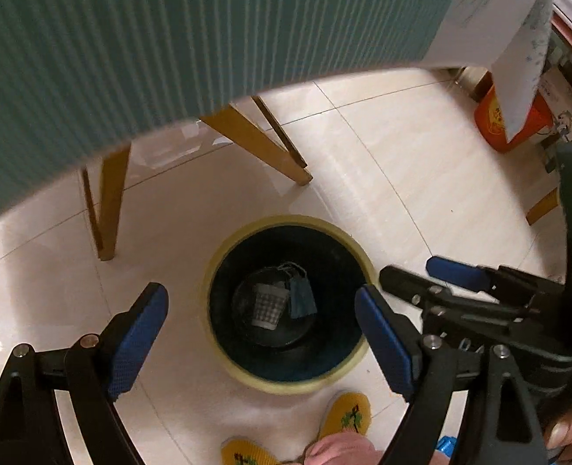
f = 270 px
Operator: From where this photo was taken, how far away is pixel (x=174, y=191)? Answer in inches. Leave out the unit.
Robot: 25.2
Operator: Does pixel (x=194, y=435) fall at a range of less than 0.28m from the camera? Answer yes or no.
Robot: No.
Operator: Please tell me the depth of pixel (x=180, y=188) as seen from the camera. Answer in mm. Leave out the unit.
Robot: 645
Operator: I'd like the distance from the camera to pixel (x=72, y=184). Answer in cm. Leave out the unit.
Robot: 60.5
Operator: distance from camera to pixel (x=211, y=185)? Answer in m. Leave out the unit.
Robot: 0.658
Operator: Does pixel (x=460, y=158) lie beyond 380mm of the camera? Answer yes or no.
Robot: Yes.
